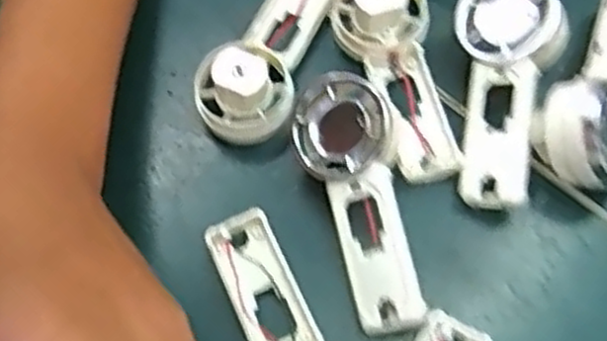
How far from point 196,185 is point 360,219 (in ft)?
0.238

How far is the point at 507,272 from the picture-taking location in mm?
295

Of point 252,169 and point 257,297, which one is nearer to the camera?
point 257,297

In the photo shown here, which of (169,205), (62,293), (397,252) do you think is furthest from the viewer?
(169,205)

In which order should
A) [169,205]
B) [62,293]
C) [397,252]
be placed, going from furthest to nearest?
[169,205], [397,252], [62,293]

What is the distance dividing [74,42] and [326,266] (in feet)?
0.430

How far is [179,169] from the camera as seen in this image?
1.034 ft

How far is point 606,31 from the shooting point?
30.6 centimetres

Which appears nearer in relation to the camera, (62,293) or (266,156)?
(62,293)

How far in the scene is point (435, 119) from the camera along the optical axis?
312 millimetres

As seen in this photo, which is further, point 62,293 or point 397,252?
point 397,252

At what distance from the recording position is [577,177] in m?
0.288

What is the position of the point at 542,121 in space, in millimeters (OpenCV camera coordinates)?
(91, -19, 295)

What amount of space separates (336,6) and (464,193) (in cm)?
9.7

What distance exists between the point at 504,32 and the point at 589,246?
3.48 inches

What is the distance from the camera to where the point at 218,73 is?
11.70 inches

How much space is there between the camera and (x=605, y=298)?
290mm

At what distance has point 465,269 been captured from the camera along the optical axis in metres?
0.296

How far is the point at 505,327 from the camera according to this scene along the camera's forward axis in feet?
0.939

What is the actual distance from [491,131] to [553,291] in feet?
0.207

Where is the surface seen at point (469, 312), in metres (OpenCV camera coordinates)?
(0.061, 0.052, 0.288)

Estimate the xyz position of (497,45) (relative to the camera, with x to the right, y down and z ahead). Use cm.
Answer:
(7.7, -4.9, 30.2)
